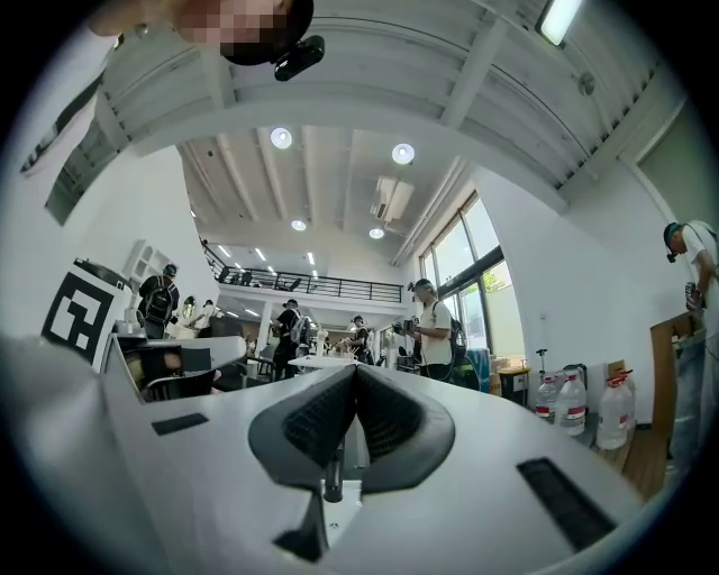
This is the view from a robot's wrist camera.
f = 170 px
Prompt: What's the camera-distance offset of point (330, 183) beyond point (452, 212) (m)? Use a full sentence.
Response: The additional distance from the camera to point (330, 183), beyond point (452, 212), is 1.06 meters.

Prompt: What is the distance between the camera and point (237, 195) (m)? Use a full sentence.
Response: From the viewpoint of this photo, point (237, 195) is 5.27 meters away.

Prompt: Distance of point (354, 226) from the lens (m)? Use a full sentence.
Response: The distance from the camera to point (354, 226) is 6.43 meters.

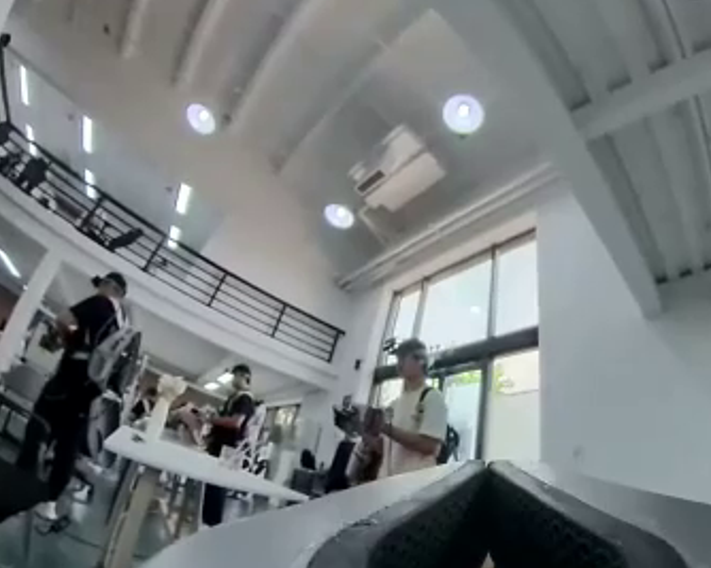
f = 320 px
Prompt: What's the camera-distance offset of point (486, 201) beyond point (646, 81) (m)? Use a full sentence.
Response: The additional distance from the camera to point (486, 201), beyond point (646, 81), is 3.19 meters.

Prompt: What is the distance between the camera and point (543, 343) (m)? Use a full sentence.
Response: From the viewpoint of this photo, point (543, 343) is 2.79 meters away.

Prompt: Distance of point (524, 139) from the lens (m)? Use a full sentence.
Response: The distance from the camera to point (524, 139) is 3.91 meters.

